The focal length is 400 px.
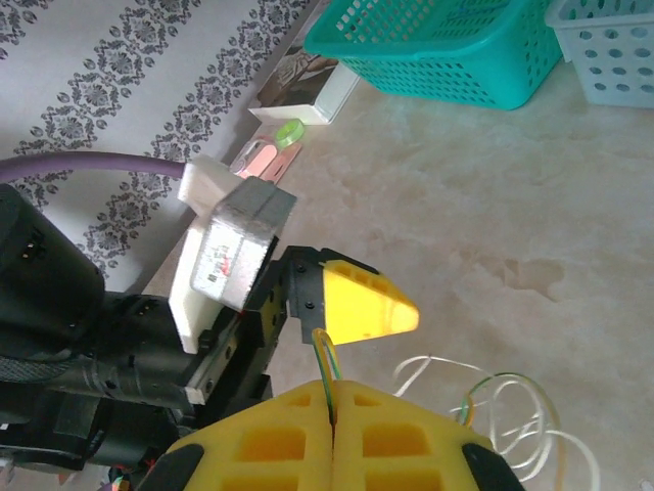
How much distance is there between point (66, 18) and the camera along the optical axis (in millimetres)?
534

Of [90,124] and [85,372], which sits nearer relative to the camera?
[85,372]

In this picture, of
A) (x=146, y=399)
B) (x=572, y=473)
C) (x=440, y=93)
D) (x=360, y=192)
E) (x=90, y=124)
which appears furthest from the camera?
(x=90, y=124)

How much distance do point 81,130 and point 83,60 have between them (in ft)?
0.312

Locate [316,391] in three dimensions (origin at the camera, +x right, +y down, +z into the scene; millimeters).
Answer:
(-2, 29, 84)

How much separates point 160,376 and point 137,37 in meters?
0.590

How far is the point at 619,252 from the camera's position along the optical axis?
245mm

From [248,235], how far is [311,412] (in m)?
0.079

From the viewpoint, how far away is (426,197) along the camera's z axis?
364mm

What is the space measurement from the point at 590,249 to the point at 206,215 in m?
0.239

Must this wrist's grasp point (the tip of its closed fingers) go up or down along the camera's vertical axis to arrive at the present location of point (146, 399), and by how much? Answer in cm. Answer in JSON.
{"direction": "down", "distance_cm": 3.2}

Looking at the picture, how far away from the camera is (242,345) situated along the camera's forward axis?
0.199 m

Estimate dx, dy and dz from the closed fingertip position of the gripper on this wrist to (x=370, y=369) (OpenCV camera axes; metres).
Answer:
(0.033, 0.058, 0.221)

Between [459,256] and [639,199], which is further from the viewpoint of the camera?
[459,256]

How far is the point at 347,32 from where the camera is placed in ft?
1.487

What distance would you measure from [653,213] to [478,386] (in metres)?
0.151

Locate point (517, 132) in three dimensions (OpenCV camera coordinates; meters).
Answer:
(0.160, -0.099, 0.337)

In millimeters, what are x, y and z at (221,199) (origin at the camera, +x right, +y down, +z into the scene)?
(-39, -18, 148)

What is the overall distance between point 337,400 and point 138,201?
665mm

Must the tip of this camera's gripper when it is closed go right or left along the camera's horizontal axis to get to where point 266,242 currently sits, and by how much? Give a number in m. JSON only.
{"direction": "left", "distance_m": 0.022}

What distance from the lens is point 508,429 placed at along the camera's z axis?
0.776ft

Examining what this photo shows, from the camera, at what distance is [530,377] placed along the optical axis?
0.242 m

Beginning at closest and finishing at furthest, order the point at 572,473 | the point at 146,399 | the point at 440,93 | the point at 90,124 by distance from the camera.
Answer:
the point at 146,399 → the point at 572,473 → the point at 440,93 → the point at 90,124

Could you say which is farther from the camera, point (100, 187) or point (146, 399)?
point (100, 187)

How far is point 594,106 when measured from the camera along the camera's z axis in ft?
0.996

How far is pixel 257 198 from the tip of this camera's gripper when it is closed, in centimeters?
8.8

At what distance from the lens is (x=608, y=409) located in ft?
0.696
